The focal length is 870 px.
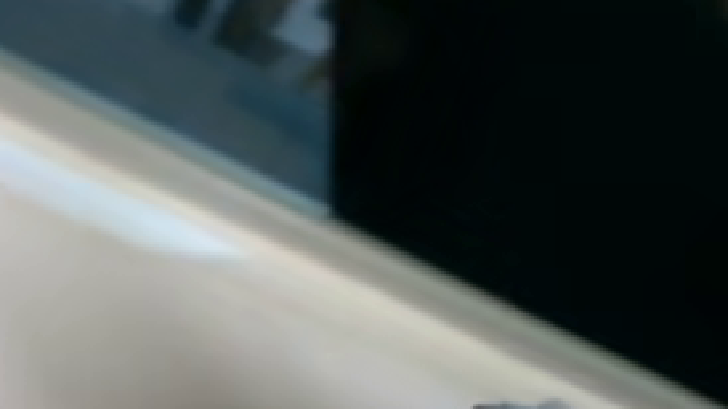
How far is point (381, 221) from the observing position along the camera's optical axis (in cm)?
49.9

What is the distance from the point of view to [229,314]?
0.452 metres

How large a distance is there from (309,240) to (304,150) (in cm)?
7.5

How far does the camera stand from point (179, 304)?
45.3 cm

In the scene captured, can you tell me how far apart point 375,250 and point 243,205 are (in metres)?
0.074

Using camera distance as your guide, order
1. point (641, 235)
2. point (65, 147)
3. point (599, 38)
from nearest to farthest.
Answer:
point (65, 147)
point (599, 38)
point (641, 235)

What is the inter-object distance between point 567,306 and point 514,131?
0.392 ft

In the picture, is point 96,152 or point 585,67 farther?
point 585,67

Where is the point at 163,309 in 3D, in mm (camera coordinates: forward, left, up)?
(455, 96, -51)

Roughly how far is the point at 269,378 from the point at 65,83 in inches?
7.36

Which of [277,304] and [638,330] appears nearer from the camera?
[277,304]

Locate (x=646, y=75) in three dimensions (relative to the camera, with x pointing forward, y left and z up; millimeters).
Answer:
(475, -162, 74)

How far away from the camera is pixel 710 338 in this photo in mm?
534

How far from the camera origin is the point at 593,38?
0.470 m

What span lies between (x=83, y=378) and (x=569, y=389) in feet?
0.818

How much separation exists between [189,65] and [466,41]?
6.05 inches

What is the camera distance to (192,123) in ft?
1.671

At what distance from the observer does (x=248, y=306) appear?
449 millimetres

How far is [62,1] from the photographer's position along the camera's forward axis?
49.3 centimetres

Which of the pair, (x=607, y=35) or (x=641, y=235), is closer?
(x=607, y=35)

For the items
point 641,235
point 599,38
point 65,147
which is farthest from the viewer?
point 641,235

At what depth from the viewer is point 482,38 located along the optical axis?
18.75 inches

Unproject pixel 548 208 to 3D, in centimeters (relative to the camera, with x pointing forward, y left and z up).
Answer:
(50.9, -11.1, -0.2)
